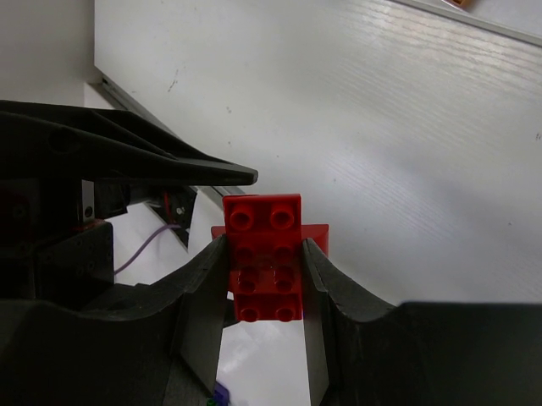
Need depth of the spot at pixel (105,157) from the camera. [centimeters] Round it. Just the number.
12
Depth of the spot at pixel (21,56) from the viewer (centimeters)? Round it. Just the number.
57
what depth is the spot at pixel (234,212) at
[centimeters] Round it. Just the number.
13
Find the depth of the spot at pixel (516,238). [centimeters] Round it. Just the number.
23
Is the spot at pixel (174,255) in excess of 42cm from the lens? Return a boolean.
True
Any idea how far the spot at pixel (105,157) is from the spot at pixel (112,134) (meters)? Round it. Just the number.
0.03
